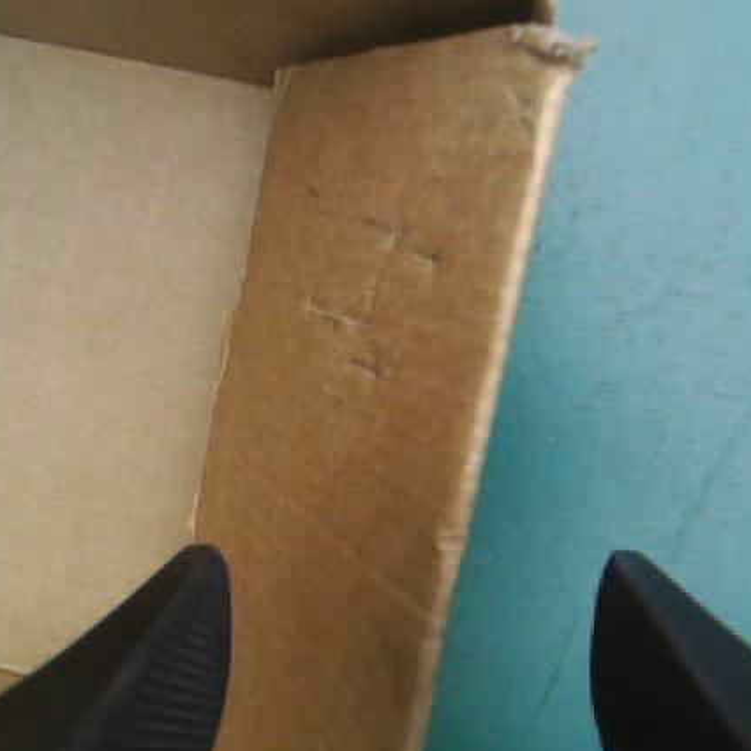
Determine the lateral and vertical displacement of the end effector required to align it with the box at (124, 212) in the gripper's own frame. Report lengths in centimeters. Left: 7.8 centimeters; up: 3.2 centimeters.
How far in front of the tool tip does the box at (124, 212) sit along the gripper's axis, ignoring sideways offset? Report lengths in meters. 0.138 meters.
